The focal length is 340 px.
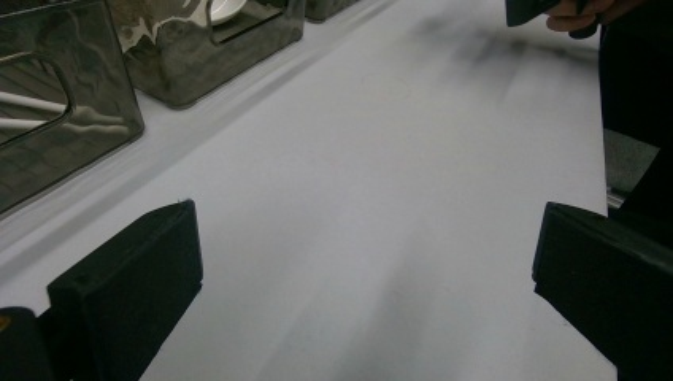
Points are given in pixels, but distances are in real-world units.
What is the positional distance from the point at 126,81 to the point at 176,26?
0.141 ft

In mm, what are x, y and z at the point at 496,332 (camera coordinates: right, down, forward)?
(70, 62, 149)

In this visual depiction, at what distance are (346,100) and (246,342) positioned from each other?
17.7 centimetres

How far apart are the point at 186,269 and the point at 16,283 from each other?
11.2 centimetres

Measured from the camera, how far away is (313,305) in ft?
0.481

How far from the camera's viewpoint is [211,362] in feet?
0.417

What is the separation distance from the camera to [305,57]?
28.7cm

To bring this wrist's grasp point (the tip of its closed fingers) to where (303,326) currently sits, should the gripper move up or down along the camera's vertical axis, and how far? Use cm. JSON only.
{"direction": "down", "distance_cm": 4.9}

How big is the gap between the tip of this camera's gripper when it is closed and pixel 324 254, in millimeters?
59

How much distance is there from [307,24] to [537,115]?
8.65 inches

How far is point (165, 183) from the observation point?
7.12 inches

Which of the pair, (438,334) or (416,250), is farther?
(416,250)

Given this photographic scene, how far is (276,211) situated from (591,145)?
0.786ft

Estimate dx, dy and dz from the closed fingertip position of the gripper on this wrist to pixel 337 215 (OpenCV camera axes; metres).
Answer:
(-0.010, 0.007, 0.069)

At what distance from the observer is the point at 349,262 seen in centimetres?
16.3

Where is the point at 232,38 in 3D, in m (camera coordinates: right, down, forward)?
(-0.069, -0.102, 0.231)

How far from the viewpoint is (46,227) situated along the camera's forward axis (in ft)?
0.510

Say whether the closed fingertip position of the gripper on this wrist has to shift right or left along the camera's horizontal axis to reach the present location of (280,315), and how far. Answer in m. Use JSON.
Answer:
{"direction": "left", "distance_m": 0.033}

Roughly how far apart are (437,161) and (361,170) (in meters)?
0.053

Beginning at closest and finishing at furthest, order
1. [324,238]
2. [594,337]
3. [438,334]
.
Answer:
1. [594,337]
2. [438,334]
3. [324,238]

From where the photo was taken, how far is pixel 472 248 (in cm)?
17.7

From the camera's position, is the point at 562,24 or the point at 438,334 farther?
the point at 562,24

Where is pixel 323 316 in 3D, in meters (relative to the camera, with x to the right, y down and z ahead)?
(-0.005, 0.053, 0.144)

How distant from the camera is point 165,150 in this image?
197 mm

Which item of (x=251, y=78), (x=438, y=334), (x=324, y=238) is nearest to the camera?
(x=438, y=334)

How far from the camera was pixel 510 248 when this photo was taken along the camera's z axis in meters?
0.181

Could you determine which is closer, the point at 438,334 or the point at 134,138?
the point at 438,334
